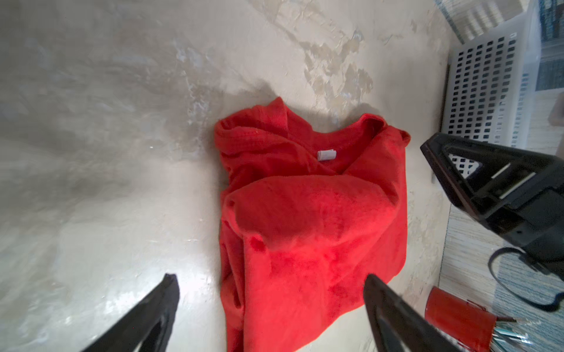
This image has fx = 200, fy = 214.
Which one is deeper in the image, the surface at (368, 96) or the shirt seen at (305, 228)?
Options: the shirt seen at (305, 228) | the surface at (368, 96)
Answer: the surface at (368, 96)
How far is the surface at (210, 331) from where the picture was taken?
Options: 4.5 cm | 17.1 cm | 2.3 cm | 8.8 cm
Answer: 17.1 cm
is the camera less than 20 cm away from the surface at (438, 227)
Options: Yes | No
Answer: No
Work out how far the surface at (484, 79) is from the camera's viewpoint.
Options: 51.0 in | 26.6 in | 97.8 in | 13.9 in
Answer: 13.9 in
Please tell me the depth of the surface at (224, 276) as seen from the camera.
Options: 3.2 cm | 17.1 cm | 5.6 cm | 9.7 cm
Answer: 17.1 cm
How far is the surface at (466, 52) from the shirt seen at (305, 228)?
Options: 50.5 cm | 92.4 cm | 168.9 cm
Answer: 50.5 cm
